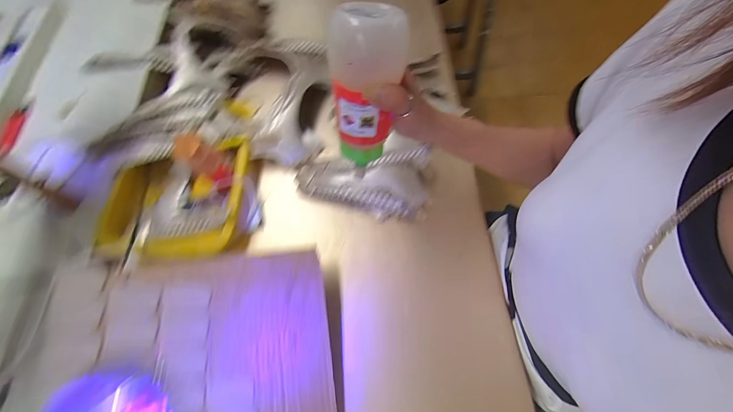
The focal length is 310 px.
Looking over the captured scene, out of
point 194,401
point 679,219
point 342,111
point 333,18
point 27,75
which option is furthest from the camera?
point 27,75

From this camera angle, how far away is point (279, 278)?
37.0cm

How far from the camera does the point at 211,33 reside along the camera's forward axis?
0.574 meters

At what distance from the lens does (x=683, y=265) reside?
17.7cm

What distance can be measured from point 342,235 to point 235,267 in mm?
154

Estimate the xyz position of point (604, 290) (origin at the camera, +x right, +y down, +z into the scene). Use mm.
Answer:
(171, 61, 222)

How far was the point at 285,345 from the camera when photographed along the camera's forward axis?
355mm

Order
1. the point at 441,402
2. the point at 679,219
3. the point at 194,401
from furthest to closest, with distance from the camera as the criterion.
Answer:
the point at 441,402 → the point at 194,401 → the point at 679,219

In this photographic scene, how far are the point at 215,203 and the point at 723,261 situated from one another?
1.692ft

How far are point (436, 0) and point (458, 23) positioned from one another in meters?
0.466

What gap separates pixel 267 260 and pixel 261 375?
5.03 inches

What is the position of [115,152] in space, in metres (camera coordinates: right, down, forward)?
(-0.375, -0.080, 0.460)

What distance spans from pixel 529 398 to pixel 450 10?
4.669 feet

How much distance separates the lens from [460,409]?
431 mm

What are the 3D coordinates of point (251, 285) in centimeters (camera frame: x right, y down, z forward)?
(-13.5, 9.3, 36.3)

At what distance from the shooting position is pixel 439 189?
46.1 centimetres

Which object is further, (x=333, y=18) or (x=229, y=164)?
(x=229, y=164)

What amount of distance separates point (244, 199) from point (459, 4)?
4.366 ft

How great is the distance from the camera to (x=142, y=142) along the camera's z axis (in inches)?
18.49

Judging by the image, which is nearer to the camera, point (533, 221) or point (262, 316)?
point (533, 221)

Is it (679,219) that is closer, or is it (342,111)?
(679,219)

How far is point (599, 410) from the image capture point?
8.71 inches

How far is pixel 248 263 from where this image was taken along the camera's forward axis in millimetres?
368
